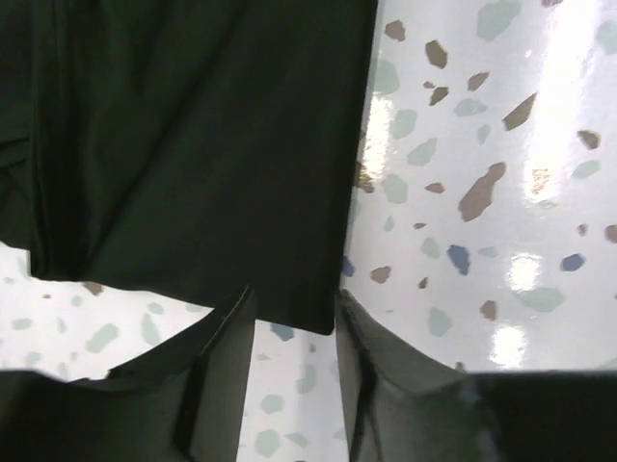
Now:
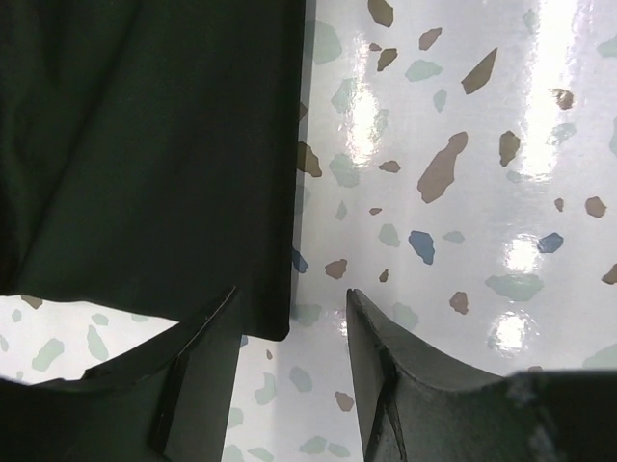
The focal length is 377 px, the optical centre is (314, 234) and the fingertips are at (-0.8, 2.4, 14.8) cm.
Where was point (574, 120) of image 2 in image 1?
[599, 159]
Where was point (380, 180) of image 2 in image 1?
[425, 199]
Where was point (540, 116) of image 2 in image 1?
[570, 154]
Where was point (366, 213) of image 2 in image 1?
[412, 227]
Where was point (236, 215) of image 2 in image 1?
[294, 222]
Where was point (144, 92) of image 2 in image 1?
[221, 111]
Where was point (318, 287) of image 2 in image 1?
[363, 289]
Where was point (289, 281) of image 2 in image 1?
[336, 283]
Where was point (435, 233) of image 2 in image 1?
[471, 248]
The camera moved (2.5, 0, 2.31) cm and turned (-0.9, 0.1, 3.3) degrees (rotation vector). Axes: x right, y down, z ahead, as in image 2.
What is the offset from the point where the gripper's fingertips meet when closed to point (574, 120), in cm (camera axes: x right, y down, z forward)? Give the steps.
Match in image 1: (599, 159)
Lens distortion: small
Corrected for the turn = (599, 159) rotated by (0.9, -0.1, -3.3) degrees = (594, 137)
Parallax in x = 594 − 574 = 20 px
Pixels from centre = 594 − 314 = 280 px
Depth = (focal length × move right − pixels from centre × move ahead) / parallax = (377 × 2.5 − 280 × 2.31) / 20 = (942.5 − 646.8) / 20 = 295.7 / 20 = 14.8 cm
Right of the camera = (x − centre x) × depth / focal length = (574 − 314) × 14.8 / 377 = 10.2 cm
Down from the camera = (y − centre y) × depth / focal length = (120 − 234) × 14.8 / 377 = -4.5 cm
From the fingertips = (right, down, depth) − fingertips = (10.2, -4.5, 14.8) − (-0.8, 2.4, 14.8) = (11.0, -6.9, 0.0) cm
Between the fingers? no
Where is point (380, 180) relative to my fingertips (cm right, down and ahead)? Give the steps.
Match in image 1: (425, 199)
Lens distortion: small
Corrected for the turn = (425, 199) rotated by (0.9, -0.1, -3.3) degrees = (422, 187)
Parallax in x = 422 − 380 = 42 px
Pixels from centre = 422 − 314 = 108 px
Depth = (focal length × move right − pixels from centre × move ahead) / parallax = (377 × 2.5 − 108 × 2.31) / 42 = (942.5 − 249.48) / 42 = 693.02 / 42 = 16.5 cm
Right of the camera = (x − centre x) × depth / focal length = (380 − 314) × 16.5 / 377 = 2.9 cm
Down from the camera = (y − centre y) × depth / focal length = (180 − 234) × 16.5 / 377 = -2.4 cm
From the fingertips = (right, down, depth) − fingertips = (2.9, -2.4, 16.5) − (-0.8, 2.4, 14.8) = (3.7, -4.8, 1.7) cm
Between the fingers? no
